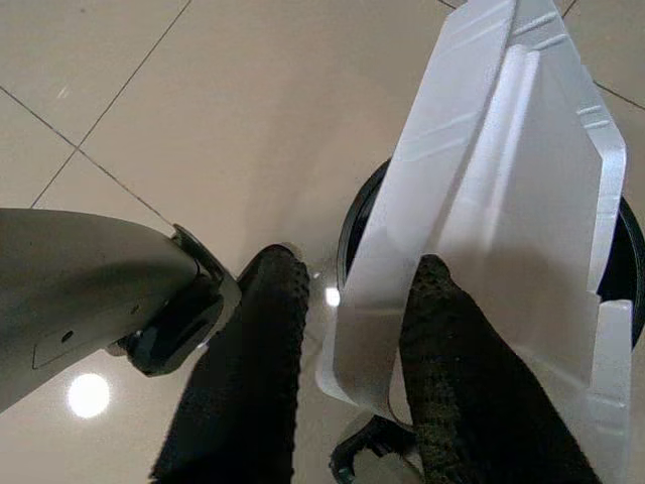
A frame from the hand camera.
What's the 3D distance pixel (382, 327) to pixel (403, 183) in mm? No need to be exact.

approx 43 millimeters

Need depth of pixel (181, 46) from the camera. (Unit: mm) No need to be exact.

658 millimeters, roughly.

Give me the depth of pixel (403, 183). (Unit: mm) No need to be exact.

The camera is 114 millimeters from pixel (403, 183).

